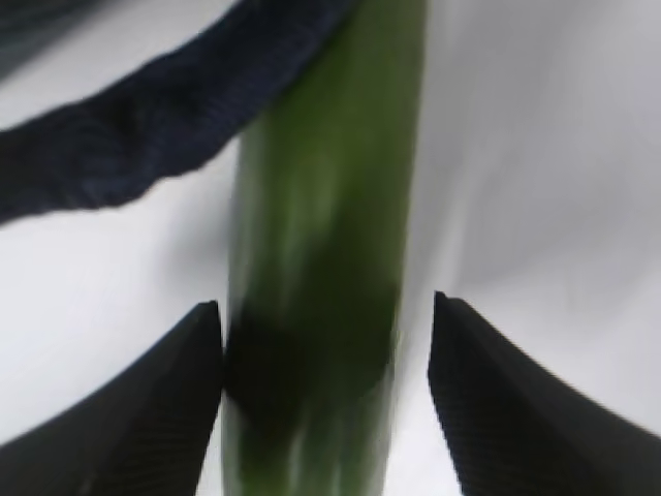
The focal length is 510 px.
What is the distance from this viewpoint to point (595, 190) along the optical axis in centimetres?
13.7

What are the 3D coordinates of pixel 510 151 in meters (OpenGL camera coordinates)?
(0.048, 0.021, -0.137)

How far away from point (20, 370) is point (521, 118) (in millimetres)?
169

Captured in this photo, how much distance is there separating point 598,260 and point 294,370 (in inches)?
3.53

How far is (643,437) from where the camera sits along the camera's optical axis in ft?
0.223

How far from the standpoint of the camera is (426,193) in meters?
0.141

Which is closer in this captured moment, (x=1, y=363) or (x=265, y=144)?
(x=265, y=144)

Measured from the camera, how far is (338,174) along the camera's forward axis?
0.353 ft

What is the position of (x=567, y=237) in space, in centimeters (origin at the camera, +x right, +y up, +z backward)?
(6.4, -0.2, -14.0)

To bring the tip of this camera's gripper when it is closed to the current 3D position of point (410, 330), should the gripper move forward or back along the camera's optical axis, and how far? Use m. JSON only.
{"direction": "forward", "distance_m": 0.028}

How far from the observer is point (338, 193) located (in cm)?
10.8

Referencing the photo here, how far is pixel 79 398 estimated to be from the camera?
0.538 ft

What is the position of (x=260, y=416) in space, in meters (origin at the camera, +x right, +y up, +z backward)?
(-0.016, -0.041, -0.112)

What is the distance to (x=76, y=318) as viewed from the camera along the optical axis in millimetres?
158

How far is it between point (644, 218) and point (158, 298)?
14.0cm

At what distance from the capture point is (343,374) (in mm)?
111

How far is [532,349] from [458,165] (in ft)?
0.188

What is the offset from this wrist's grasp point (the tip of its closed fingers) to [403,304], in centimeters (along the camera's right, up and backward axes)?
(2.2, 0.4, -2.6)

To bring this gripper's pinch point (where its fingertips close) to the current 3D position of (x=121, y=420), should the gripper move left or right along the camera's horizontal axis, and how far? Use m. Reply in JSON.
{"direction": "left", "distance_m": 0.029}

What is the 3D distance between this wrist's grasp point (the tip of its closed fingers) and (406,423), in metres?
0.053

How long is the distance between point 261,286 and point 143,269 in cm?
5.9

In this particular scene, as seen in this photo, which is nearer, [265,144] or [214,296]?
[265,144]

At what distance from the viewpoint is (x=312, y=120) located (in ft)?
0.352
